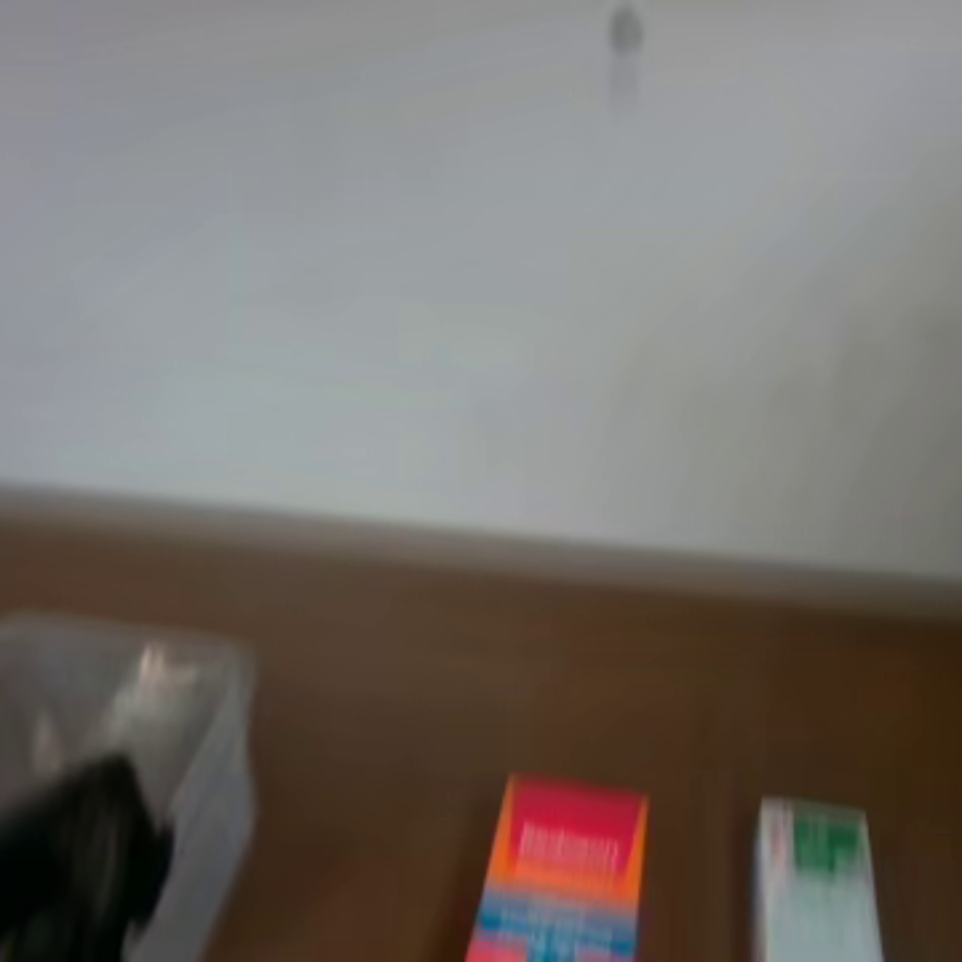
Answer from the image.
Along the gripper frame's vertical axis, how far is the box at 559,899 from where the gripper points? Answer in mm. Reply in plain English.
For the arm to point straight at the box at 559,899, its up/down shift in the end effector's frame is 246 mm down.

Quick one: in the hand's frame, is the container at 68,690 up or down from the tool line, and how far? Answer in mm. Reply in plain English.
The up/down offset of the container at 68,690 from the tool axis, in the end effector's frame, is 193 mm down.

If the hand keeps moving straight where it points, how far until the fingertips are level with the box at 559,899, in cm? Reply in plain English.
Projected onto the approach axis, the distance from the fingertips to the box at 559,899 comes to 18.9 cm.

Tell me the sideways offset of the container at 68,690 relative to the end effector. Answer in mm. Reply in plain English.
Relative to the jaws, the side-to-side position of the container at 68,690 is 238 mm left.

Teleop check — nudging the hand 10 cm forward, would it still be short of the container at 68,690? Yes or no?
Yes

